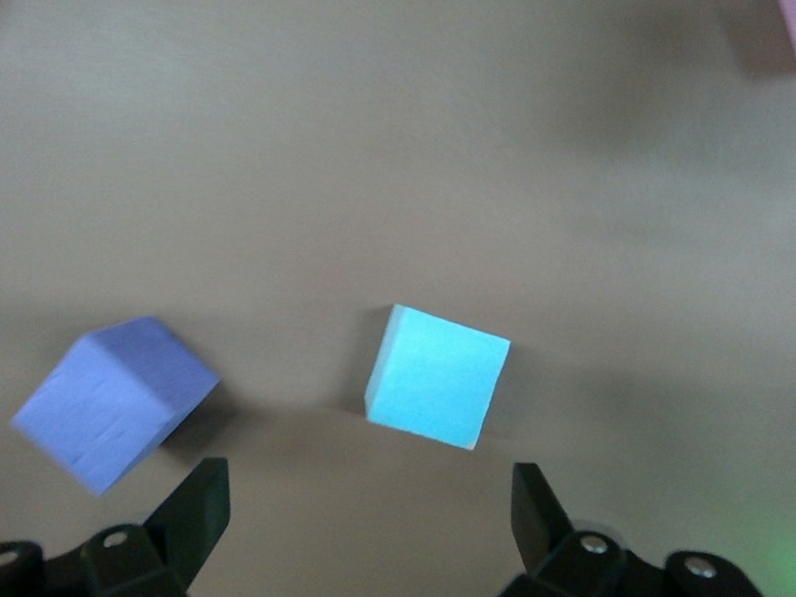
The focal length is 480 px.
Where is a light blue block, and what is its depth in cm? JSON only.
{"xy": [439, 393], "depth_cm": 24.1}
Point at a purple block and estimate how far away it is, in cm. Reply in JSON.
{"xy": [112, 398], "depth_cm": 23.6}
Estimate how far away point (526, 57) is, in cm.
27.7
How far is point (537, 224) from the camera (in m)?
0.296
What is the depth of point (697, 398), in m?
0.325
